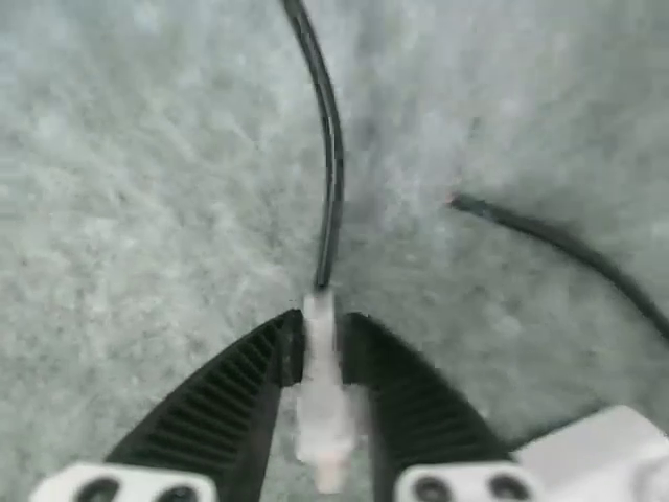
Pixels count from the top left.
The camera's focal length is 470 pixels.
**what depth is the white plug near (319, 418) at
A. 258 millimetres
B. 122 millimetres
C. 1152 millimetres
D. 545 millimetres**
B

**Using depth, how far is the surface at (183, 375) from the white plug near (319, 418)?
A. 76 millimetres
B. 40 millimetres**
B

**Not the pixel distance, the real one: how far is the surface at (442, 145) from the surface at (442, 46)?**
22 millimetres

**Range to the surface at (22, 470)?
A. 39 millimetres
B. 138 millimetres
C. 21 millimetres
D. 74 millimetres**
B

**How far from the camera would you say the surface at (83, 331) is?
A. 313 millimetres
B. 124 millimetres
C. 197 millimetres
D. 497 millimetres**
B

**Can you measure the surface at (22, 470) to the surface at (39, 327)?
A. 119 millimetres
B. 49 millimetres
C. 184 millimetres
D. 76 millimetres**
B

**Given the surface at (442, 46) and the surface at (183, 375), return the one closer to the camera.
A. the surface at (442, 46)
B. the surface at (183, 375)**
A

